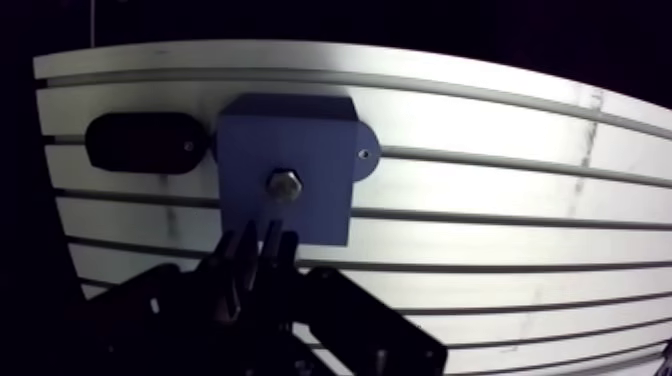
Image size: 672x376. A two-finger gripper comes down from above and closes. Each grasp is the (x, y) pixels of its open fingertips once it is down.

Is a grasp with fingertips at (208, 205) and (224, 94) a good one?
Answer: No

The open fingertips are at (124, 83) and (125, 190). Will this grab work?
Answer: Yes

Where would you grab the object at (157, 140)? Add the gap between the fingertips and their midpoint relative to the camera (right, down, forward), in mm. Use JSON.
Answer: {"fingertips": [[140, 177], [141, 101]], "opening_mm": 61, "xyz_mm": [-145, -44, 263]}

